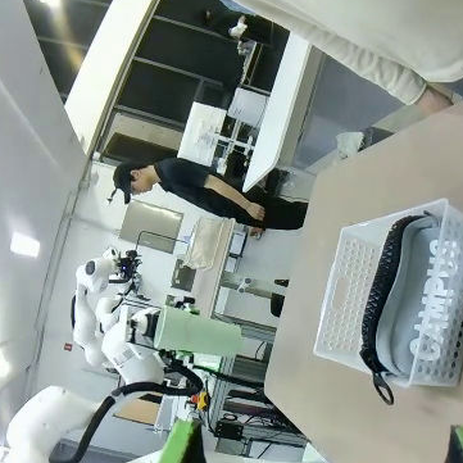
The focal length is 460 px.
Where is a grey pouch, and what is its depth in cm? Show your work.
Pixel: (396, 289)
Endpoints: (377, 393), (413, 215)
Apparent span = √((413 − 377)² + (393 − 215)²) = 182 px
Actual span ≈ 21.3 cm
Distance from the camera = focal length × actual span ÷ apparent span = 460 × 21.3 ÷ 182 = 53.8 cm
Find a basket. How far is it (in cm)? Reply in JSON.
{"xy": [457, 253], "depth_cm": 49.8}
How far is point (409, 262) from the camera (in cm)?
53.6
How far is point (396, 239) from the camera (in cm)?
53.1
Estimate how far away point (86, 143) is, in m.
4.59
